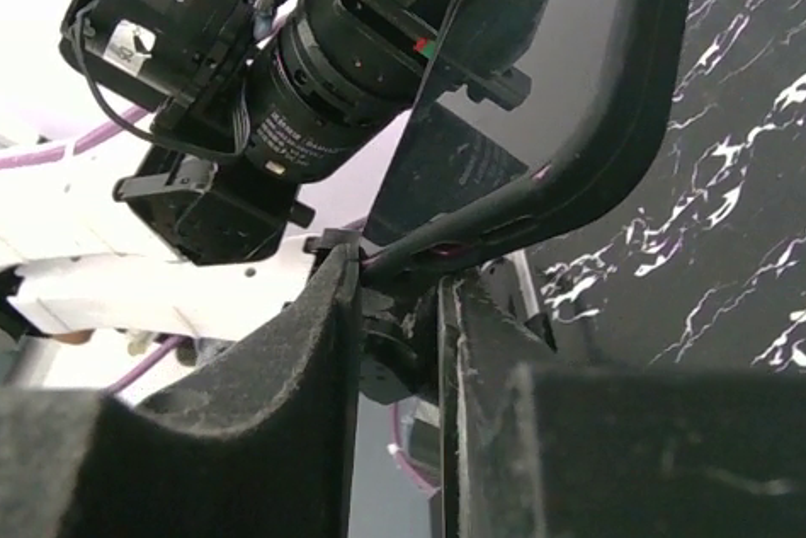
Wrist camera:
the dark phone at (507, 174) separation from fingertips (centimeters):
5.0
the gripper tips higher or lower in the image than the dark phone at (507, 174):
lower
